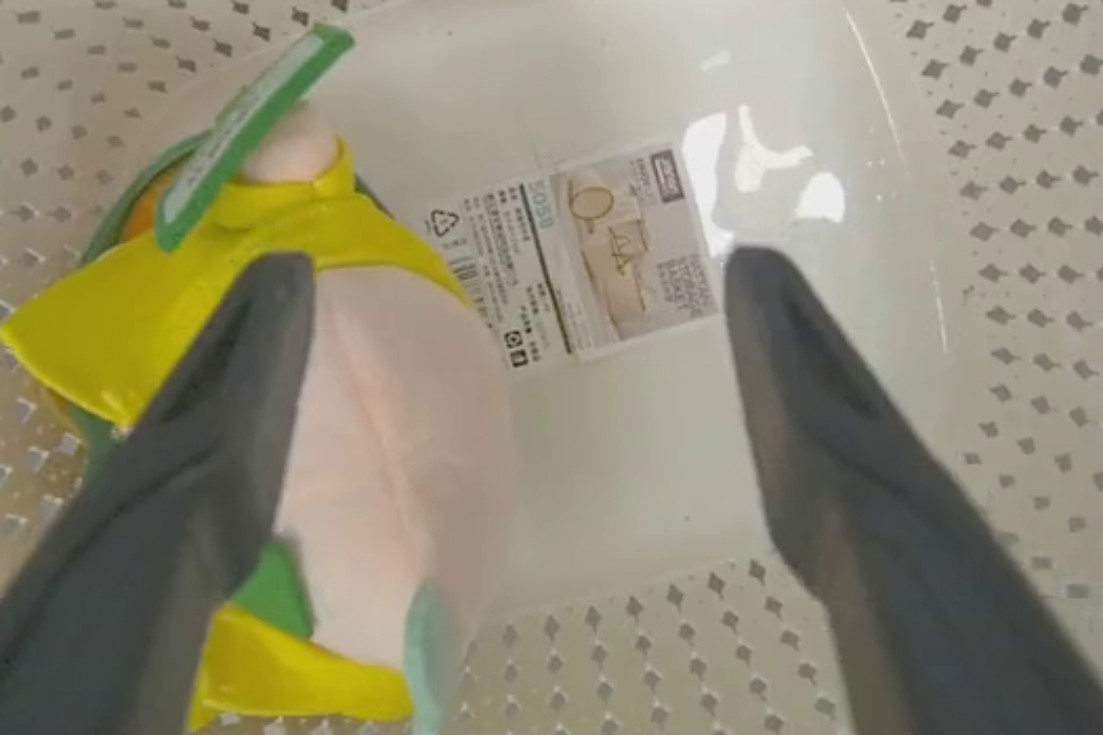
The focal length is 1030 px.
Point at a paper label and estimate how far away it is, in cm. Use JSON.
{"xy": [587, 253], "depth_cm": 32.6}
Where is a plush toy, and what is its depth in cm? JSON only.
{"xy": [383, 437], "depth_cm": 17.5}
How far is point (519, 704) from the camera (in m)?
0.275
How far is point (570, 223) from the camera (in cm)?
32.7
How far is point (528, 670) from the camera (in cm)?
28.8
